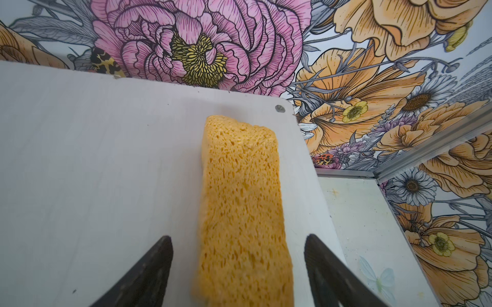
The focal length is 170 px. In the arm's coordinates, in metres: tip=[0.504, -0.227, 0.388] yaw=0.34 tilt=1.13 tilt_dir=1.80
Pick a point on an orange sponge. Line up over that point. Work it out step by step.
Orange sponge: at (239, 185)
Going straight down, the gripper lands at: (238, 247)
Error right in the picture ≈ -0.001 m
Error up in the picture ≈ 0.031 m
Picture right, in the arm's axes = (cos(yaw), sin(yaw)) = (cos(0.34), sin(0.34)) = (0.943, 0.333)
Picture up, in the arm's axes = (-sin(yaw), cos(yaw)) = (-0.333, 0.943)
Move = error right * picture right + error up * picture up = -0.001 * (0.943, 0.333) + 0.031 * (-0.333, 0.943) = (-0.011, 0.029) m
New position = tip + move = (0.504, -0.227) + (-0.011, 0.029) = (0.493, -0.198) m
Distance to move = sqrt((-0.011)^2 + 0.029^2) = 0.031 m
Already lined up (within 0.02 m)? 0.031 >= 0.02, so no
